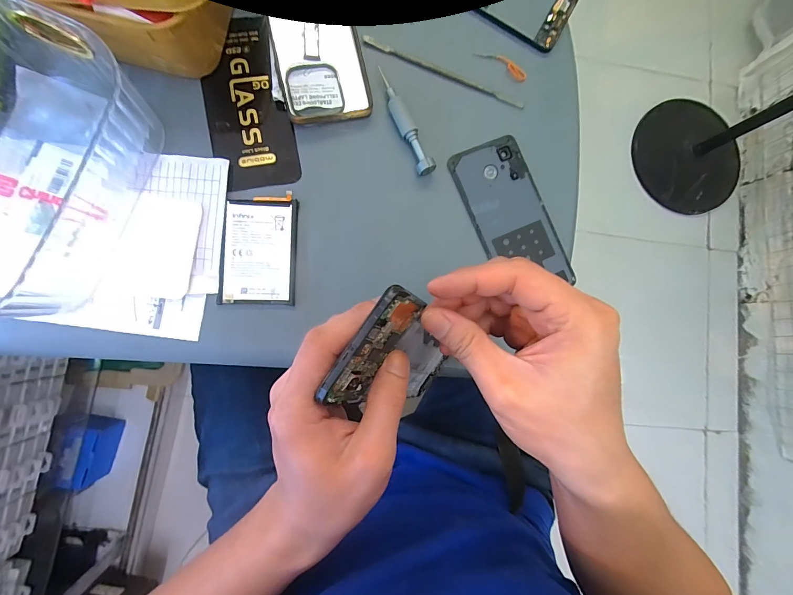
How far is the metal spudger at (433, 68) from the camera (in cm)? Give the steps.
Endpoints: (361, 38), (522, 108)
Physical size ≈ 17.1 cm
Apparent size = √((522 − 361)² + (108 − 38)²) = 176 px
Focal length ≈ 350 px
Depth = focal length × physical size ÷ apparent size = 350 × 17.1 ÷ 176 = 34.0 cm
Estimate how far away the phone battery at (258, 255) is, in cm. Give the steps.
Endpoints: (261, 197), (256, 304)
Physical size ≈ 9.4 cm
Apparent size = √((261 − 256)² + (304 − 197)²) = 107 px
Depth = focal length × physical size ÷ apparent size = 350 × 9.4 ÷ 107 = 30.7 cm
